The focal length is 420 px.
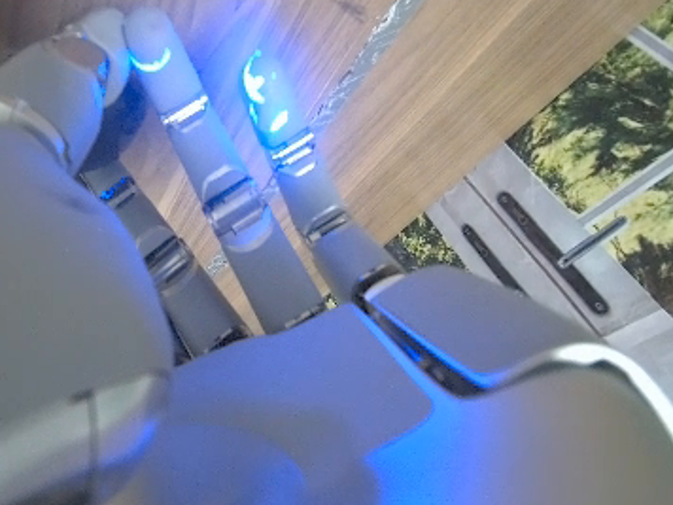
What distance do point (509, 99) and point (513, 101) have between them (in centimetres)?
1.1

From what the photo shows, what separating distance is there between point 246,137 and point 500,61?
0.19 m

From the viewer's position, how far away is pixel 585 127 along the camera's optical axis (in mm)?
433

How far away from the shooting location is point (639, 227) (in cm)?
41.8

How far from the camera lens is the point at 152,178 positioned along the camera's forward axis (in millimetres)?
219

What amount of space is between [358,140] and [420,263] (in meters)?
0.25

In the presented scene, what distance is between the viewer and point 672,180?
0.40 m

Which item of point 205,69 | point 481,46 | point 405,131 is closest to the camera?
point 205,69

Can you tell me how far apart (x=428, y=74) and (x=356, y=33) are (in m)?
0.08

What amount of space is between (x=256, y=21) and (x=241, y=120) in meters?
0.05

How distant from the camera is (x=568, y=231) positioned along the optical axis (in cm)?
44.7

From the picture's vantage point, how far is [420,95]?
305mm

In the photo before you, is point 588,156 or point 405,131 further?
point 588,156

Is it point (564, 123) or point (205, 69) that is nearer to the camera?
point (205, 69)

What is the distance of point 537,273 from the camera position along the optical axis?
0.47 m

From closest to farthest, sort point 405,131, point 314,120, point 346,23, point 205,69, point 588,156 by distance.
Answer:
point 205,69 → point 346,23 → point 314,120 → point 405,131 → point 588,156

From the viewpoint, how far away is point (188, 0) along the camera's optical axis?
5.93 inches

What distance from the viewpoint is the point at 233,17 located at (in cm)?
16.9

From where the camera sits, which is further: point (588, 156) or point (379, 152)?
point (588, 156)

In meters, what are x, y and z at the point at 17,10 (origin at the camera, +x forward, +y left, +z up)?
(0.116, 0.104, 0.074)

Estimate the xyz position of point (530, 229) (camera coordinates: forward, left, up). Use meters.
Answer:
(0.464, -0.174, 0.021)

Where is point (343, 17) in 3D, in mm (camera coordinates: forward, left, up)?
(207, -2, 104)

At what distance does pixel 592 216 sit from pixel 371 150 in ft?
0.71
